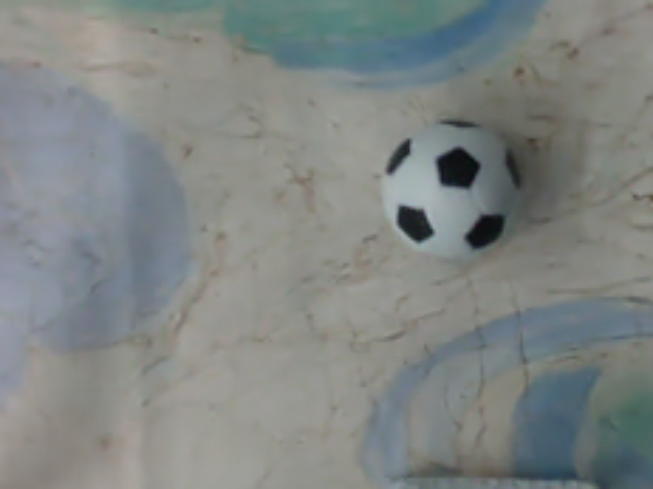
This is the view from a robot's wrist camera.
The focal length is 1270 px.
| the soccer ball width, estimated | 3.2 cm. |
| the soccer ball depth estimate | 30.0 cm. |
